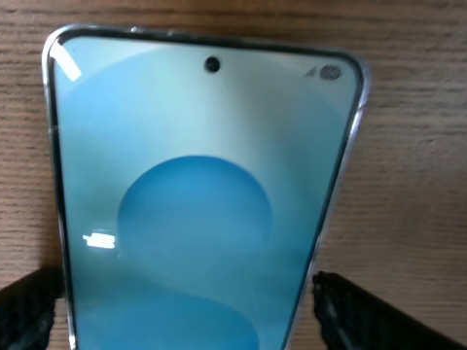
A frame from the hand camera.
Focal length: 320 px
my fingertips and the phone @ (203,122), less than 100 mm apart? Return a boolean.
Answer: true
